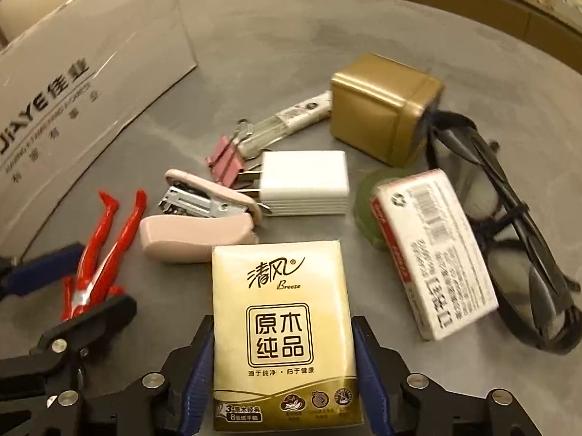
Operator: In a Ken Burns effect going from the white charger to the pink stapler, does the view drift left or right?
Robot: Left.
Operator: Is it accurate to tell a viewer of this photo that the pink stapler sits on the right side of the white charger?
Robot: No.
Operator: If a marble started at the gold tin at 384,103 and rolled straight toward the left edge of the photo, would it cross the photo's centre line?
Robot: Yes.
